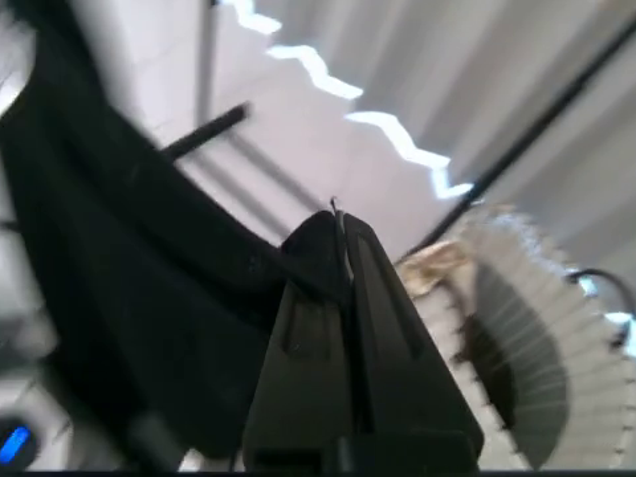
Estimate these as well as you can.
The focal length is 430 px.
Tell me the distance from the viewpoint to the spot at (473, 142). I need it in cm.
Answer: 137 centimeters
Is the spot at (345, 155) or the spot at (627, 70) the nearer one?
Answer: the spot at (627, 70)
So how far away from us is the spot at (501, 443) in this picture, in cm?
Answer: 63 centimeters
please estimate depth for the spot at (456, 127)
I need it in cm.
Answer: 141 centimeters
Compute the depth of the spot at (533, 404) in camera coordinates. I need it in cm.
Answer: 91 centimeters
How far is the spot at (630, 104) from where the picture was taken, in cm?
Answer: 107 centimeters
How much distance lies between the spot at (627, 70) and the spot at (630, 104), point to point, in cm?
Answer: 8 centimeters
